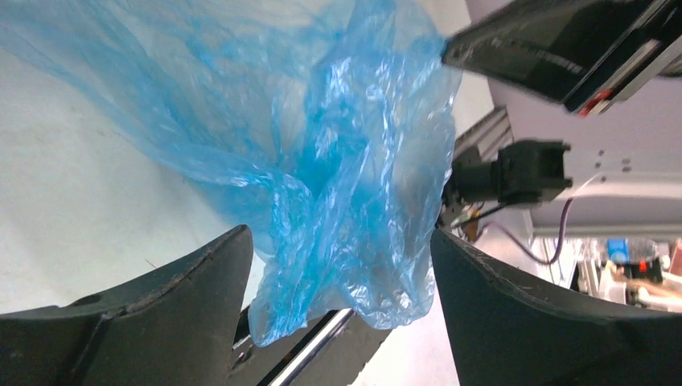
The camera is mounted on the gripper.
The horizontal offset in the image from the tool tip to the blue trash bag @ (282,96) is 5.4 centimetres left.
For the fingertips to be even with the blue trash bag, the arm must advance 19.4 centimetres.
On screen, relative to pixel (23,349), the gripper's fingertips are higher.
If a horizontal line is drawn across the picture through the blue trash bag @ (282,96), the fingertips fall below it.
